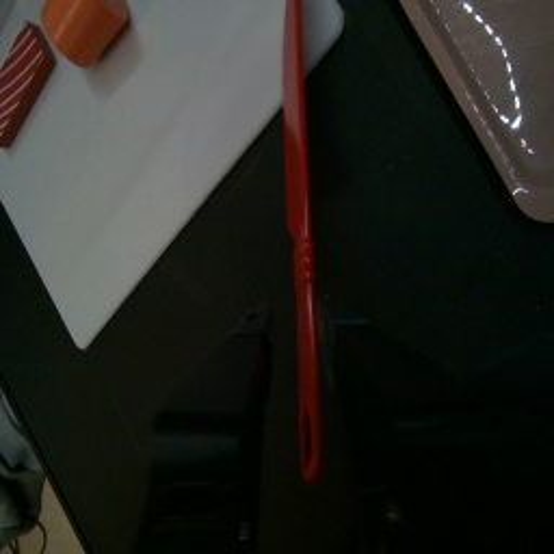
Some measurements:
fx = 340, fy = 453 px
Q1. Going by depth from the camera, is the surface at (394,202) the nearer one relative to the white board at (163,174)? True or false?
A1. true

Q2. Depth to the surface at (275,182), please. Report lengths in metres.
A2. Roughly 0.204 m.

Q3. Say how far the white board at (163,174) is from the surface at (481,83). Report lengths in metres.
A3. Close to 0.188 m.

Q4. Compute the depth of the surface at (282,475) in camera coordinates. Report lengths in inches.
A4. Estimated at 8.7 in.

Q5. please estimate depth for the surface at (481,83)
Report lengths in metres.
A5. Depth: 0.164 m.

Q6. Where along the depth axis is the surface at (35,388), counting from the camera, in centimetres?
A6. Close to 28.8 cm.

